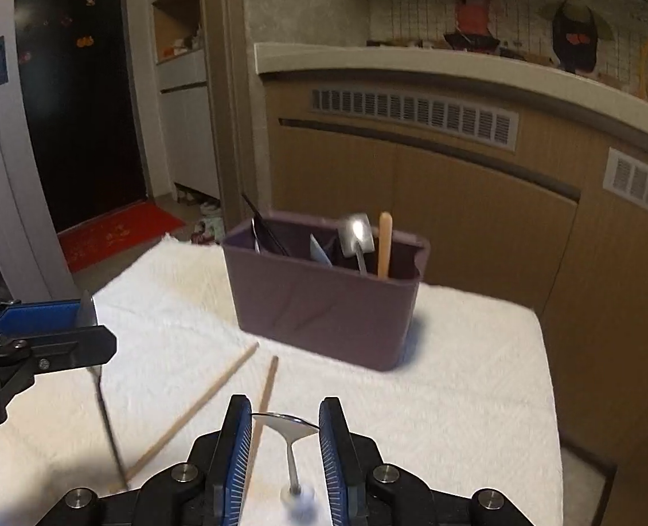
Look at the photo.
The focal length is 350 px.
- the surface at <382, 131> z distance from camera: 83.6 centimetres
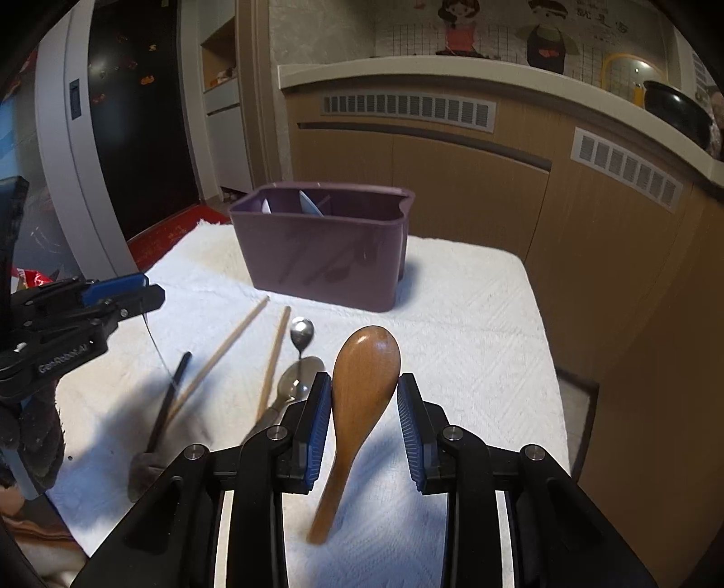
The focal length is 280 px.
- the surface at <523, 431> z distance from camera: 18.8 centimetres
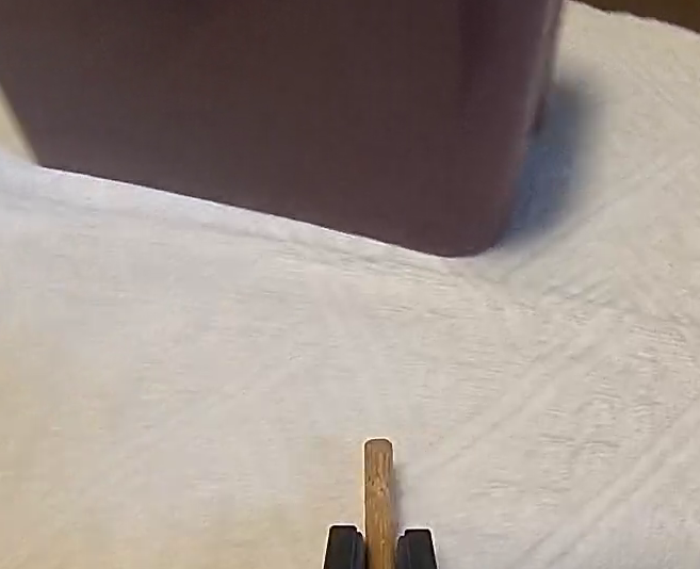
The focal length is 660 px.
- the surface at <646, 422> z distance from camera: 14.7 centimetres
